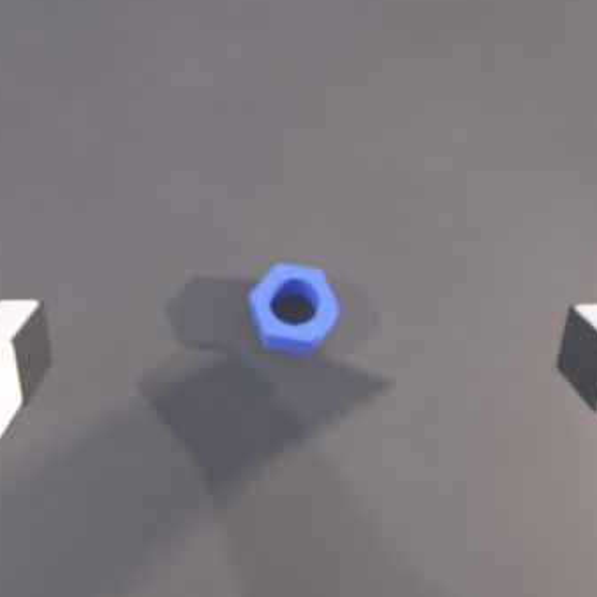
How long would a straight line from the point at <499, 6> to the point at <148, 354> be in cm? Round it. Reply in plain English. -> Straight-line distance, the point at <499, 6> to the point at <148, 354>: 17 cm.
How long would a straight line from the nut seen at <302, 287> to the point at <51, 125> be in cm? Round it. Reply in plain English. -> Straight-line distance, the nut seen at <302, 287> to the point at <51, 125>: 10 cm.
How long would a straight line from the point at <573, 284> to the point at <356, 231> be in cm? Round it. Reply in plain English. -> Straight-line distance, the point at <573, 284> to the point at <356, 231>: 6 cm.
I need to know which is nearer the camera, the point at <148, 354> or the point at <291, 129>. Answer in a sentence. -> In the comparison between the point at <148, 354> and the point at <291, 129>, the closer to the camera is the point at <148, 354>.
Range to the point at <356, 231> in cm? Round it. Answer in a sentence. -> The depth of the point at <356, 231> is 17 cm.
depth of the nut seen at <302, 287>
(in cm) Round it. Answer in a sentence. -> The nut seen at <302, 287> lies at roughly 15 cm from the camera.
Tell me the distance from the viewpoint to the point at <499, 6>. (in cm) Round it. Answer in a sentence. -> The z-distance from the camera to the point at <499, 6> is 21 cm.
